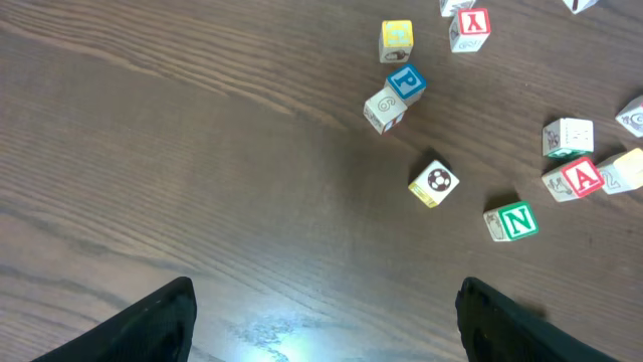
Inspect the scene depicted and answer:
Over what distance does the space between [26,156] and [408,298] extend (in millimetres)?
430

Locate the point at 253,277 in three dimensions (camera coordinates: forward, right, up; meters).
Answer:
(0.318, -0.068, -0.093)

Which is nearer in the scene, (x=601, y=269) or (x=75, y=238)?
(x=601, y=269)

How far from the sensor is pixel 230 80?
361mm

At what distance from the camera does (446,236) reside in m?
0.317

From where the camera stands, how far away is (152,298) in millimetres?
79

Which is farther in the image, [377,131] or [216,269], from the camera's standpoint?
[377,131]

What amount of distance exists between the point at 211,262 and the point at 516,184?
1.030 feet

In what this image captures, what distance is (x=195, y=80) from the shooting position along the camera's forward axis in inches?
14.29

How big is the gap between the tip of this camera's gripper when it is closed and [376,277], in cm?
23.1

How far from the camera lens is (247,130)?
34.8cm

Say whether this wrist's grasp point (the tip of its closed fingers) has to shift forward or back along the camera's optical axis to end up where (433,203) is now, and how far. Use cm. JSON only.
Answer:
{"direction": "forward", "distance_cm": 20.5}

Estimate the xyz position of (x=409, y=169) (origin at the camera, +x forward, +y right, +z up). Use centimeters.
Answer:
(33.2, 8.7, 1.2)

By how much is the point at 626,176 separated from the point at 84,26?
0.593 meters

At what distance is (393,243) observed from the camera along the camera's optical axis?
318 millimetres

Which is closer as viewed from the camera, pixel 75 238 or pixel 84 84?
pixel 75 238

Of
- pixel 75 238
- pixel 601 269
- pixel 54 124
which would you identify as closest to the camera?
pixel 601 269

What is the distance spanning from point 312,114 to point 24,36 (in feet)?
1.180

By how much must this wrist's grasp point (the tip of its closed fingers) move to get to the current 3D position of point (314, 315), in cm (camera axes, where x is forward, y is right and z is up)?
(21.3, -0.8, -9.3)

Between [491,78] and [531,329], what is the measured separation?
34.6 centimetres

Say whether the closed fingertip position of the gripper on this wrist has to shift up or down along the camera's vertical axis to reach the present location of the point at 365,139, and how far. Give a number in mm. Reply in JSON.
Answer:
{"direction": "up", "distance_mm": 78}

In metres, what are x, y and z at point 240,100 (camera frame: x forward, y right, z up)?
(0.356, -0.091, 0.089)

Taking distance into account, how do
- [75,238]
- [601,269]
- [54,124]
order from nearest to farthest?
[601,269], [75,238], [54,124]

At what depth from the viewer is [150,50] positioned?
0.374 meters

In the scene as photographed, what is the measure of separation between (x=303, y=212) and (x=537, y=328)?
0.884 ft

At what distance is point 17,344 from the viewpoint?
31.4cm

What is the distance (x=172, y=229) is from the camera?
33.0 cm
